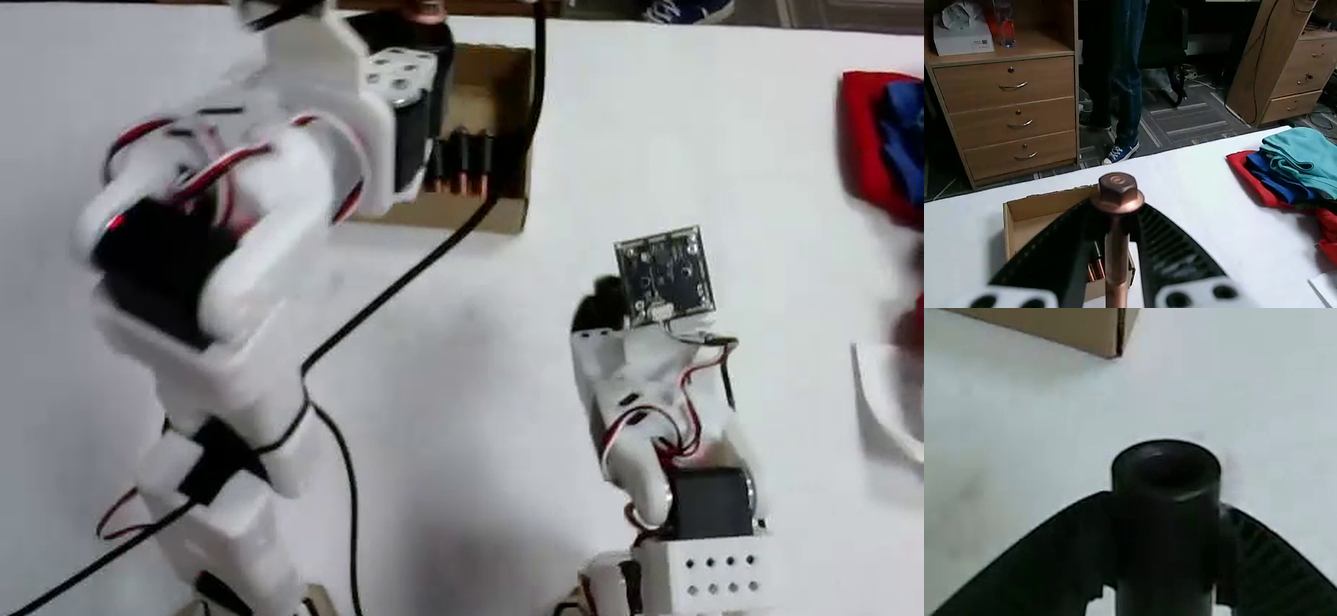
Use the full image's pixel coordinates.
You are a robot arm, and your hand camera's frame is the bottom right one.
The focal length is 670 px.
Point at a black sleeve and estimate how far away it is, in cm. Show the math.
Location: (1167, 511)
Edges: (1114, 544), (1219, 547)
Span in the image = √((1219 - 1114)² + (547 - 544)²) = 105 px
Actual span ≈ 2.1 cm
Distance from the camera = focal length × actual span / span in the image = 670 × 2.1 / 105 = 13.4 cm
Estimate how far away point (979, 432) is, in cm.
28.3
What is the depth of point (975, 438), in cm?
28.2
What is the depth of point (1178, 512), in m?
0.123
